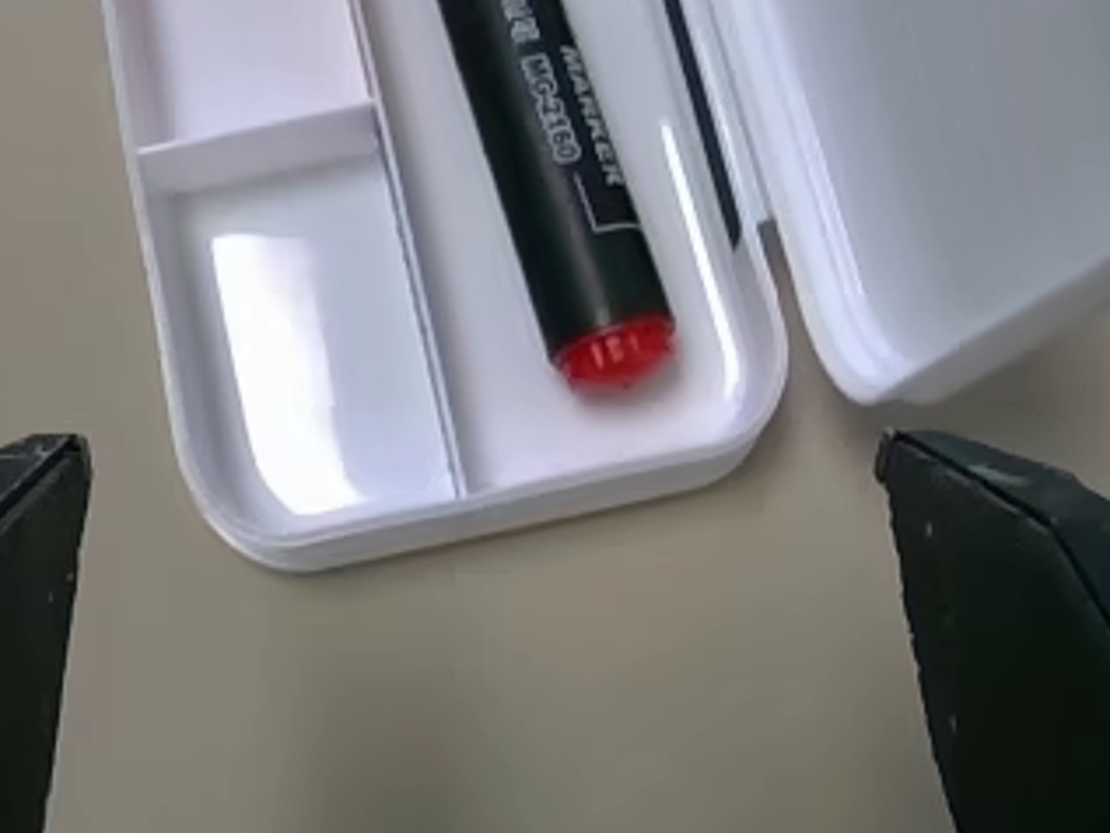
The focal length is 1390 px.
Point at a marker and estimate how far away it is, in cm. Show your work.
Pixel: (551, 152)
Edges: (448, 40), (561, 2)
Apparent size = sqrt((561 - 448)**2 + (40 - 2)**2) = 119 px
Real size ~ 1.8 cm
Depth = focal length * real size / apparent size = 1390 * 1.8 / 119 = 21.0 cm
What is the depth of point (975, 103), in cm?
15.4
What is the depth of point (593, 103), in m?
0.204
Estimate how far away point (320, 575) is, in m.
0.203
